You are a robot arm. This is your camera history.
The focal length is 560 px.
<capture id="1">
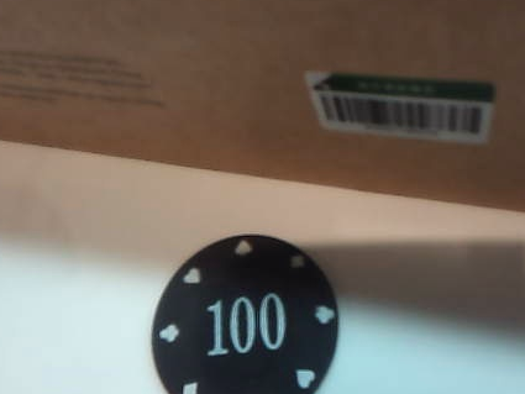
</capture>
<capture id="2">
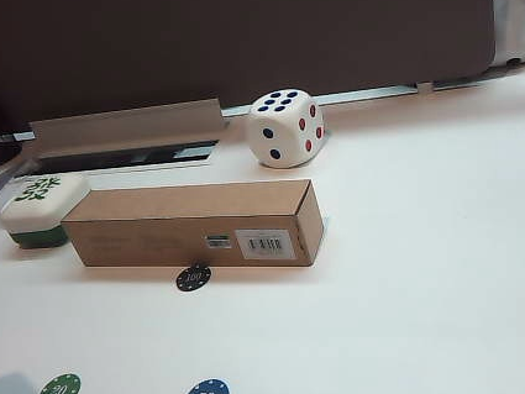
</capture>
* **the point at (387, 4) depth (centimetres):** 75.8
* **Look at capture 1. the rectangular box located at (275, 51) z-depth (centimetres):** 8.5
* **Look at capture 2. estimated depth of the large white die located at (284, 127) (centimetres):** 72.2
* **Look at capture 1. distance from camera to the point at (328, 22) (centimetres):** 7.6
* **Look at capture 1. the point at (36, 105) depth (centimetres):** 12.7
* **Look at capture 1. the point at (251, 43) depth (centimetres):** 8.5
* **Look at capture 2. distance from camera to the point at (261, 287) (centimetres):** 57.6
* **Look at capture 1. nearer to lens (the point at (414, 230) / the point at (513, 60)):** point at (513, 60)
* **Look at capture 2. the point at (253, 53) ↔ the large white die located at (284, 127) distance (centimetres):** 19.0
